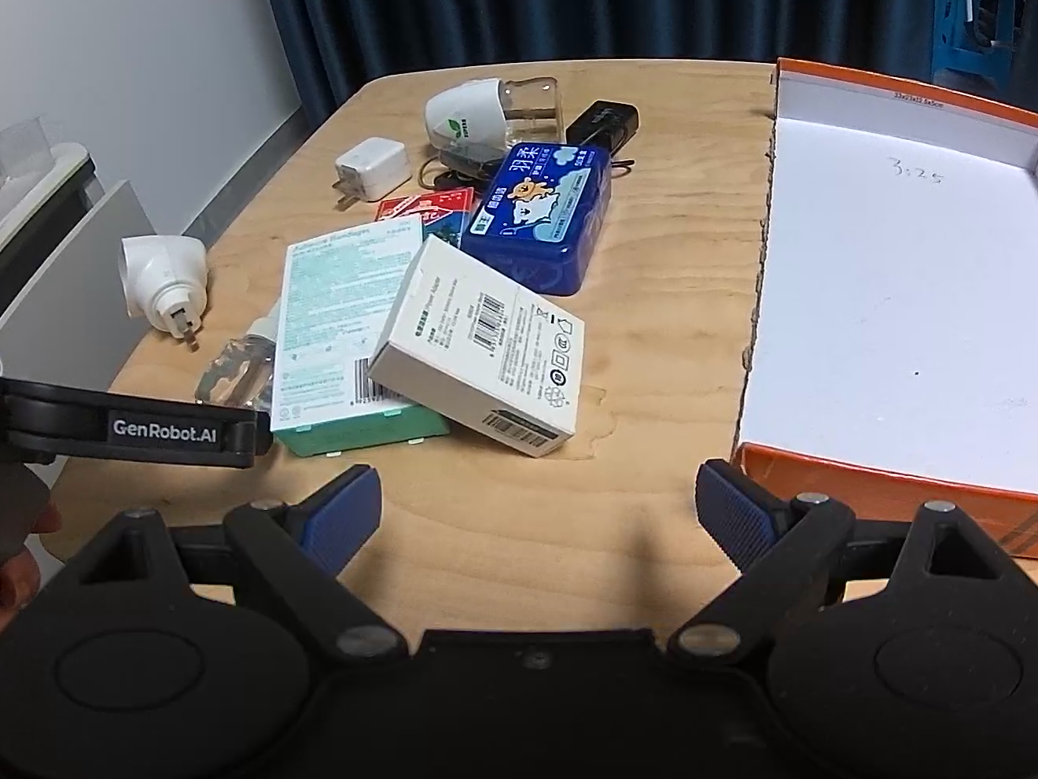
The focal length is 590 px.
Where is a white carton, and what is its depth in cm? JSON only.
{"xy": [471, 344], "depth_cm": 21.0}
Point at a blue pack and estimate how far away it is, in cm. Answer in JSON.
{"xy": [536, 223], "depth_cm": 28.6}
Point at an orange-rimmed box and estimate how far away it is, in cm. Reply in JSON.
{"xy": [960, 334], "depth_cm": 23.7}
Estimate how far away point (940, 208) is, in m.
0.305
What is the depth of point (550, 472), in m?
0.226
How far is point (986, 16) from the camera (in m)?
1.010
